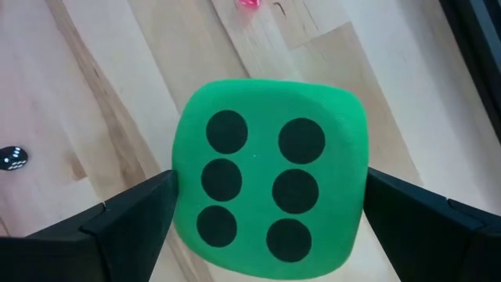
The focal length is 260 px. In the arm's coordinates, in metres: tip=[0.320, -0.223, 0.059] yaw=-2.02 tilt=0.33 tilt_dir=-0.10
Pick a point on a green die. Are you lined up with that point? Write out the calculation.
Green die: at (270, 153)
Where the gripper would land: (273, 183)
Offset right in the picture ≈ -0.001 m
Offset up in the picture ≈ 0.014 m
Picture right, in the arm's axes = (cos(yaw), sin(yaw)) = (cos(-2.02), sin(-2.02)) = (-0.434, -0.901)
Picture up, in the arm's axes = (-sin(yaw), cos(yaw)) = (0.901, -0.434)
Move = offset right × picture right + offset up × picture up = -0.001 × (-0.434, -0.901) + 0.014 × (0.901, -0.434) = (0.013, -0.005) m
Target = tip + move = (0.320, -0.223) + (0.013, -0.005) = (0.333, -0.228) m
Distance to move = √(0.013² + (-0.005)²) = 0.014 m
Lined up (within 0.02 m)? 0.014 < 0.02, so yes
